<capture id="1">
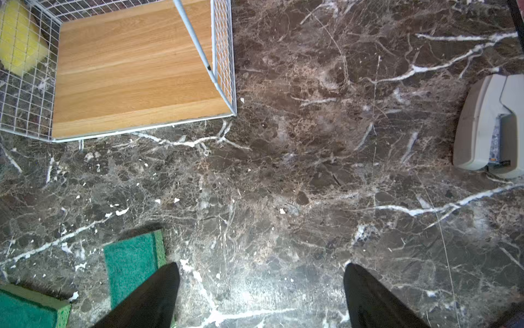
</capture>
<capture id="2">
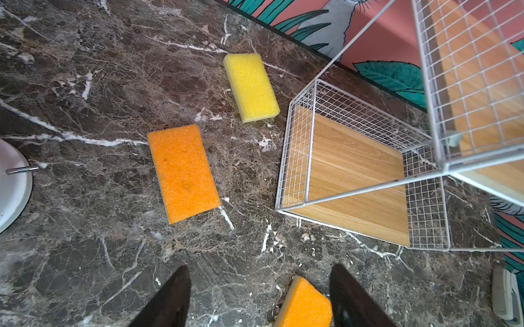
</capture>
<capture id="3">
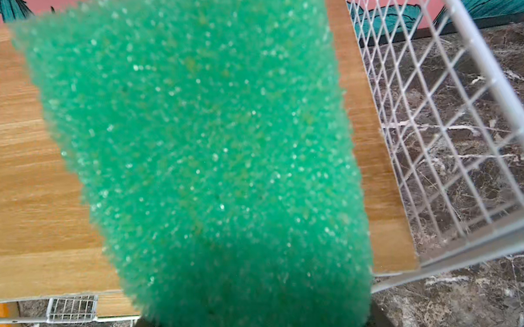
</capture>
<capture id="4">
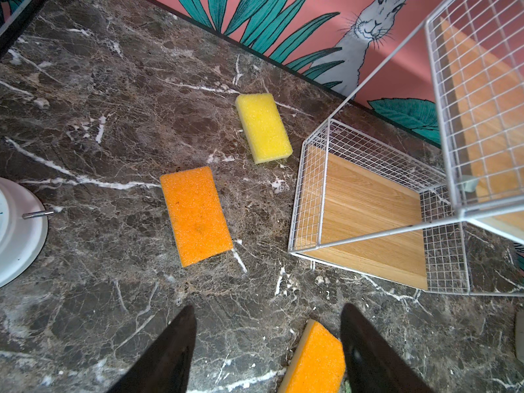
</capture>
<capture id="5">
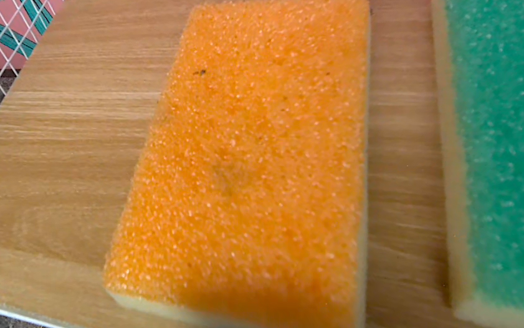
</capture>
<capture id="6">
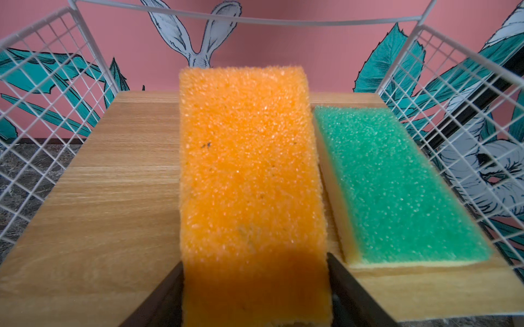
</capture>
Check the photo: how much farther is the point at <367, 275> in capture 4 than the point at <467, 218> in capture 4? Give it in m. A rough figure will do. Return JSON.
{"estimate_m": 0.26}
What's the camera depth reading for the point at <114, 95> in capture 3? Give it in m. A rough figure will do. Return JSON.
{"estimate_m": 0.06}
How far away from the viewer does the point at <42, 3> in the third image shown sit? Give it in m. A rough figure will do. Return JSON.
{"estimate_m": 0.41}
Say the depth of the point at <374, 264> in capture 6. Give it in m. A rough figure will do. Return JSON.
{"estimate_m": 0.09}
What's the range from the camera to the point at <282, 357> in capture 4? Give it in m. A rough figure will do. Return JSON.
{"estimate_m": 0.31}
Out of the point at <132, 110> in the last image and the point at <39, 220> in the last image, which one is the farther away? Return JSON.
{"estimate": "point at <132, 110> in the last image"}
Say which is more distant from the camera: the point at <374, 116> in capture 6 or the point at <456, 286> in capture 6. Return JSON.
{"estimate": "point at <374, 116> in capture 6"}
